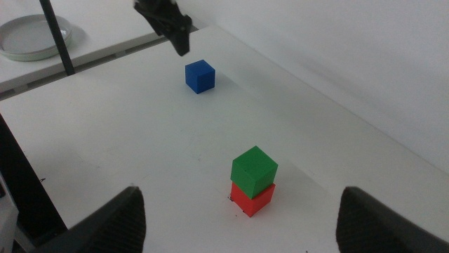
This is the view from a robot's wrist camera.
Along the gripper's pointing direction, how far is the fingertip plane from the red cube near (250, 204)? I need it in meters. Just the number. 0.332
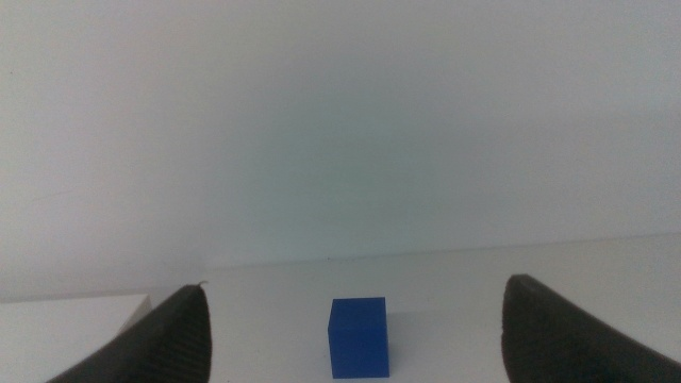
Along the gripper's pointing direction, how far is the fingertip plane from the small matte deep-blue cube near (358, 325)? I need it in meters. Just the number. 0.247
